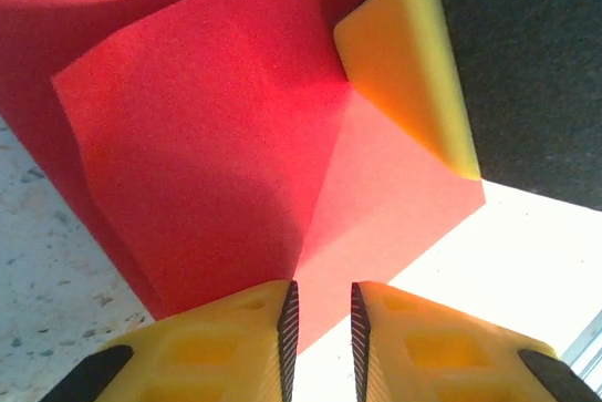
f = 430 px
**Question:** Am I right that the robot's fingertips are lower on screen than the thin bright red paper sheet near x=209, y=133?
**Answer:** Yes.

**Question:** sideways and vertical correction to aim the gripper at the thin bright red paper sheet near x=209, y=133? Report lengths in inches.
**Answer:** Translate 0.9 inches left and 1.4 inches up.

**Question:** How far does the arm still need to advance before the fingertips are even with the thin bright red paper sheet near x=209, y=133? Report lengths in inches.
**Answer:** Around 0.3 inches to go.

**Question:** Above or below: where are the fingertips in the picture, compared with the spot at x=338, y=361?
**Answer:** In the picture, the fingertips are above the spot at x=338, y=361.

